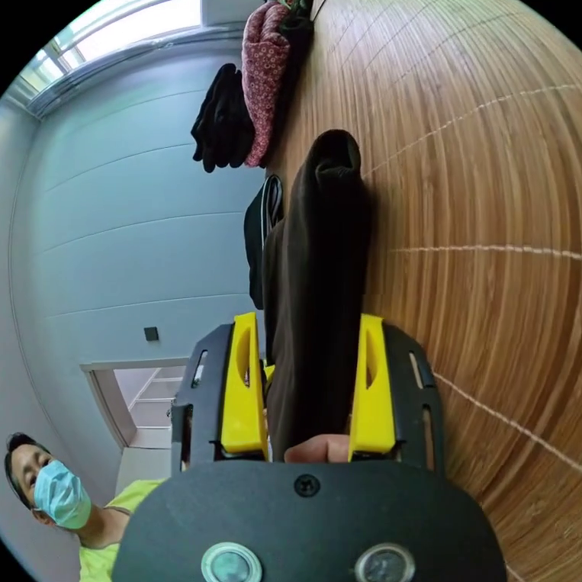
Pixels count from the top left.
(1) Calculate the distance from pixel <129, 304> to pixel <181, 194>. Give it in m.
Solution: 0.944
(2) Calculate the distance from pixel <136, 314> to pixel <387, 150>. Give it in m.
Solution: 1.920
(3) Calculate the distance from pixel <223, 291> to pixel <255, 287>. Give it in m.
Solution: 0.852
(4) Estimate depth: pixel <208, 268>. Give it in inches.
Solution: 62.0
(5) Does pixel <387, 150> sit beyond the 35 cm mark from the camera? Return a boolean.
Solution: False
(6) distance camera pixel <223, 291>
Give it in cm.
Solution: 161.7
